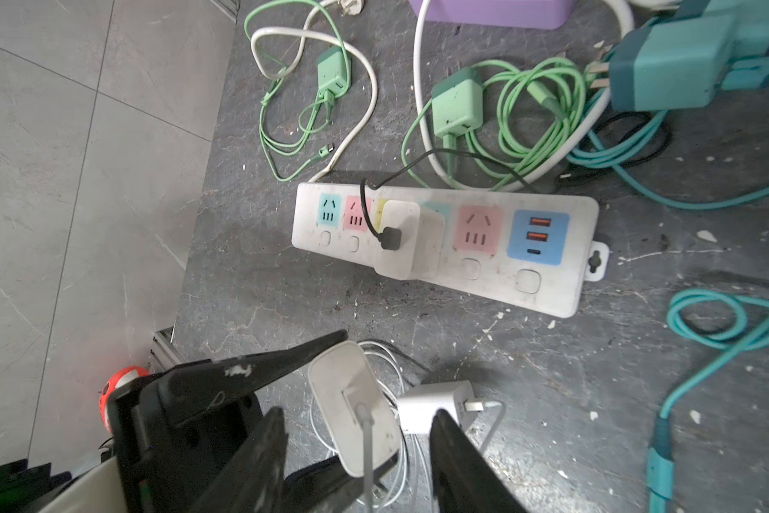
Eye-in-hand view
(1) Would packing the free pink socket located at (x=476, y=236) away shrink the tally of items right of the gripper in the camera's view?
Solution: yes
(2) If the image were displayed upside down on a monitor, which of the free pink socket or the bulky white adapter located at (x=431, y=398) would a viewer see further down the screen?
Solution: the free pink socket
(3) Is the white power strip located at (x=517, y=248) inside a full-height crop that spans from the image's right edge to the gripper?
Solution: yes
(4) If the photo were mistakenly rotated 180 degrees and then flipped left-to-right, which side of centre would the white power strip be on, left or right?
Solution: right
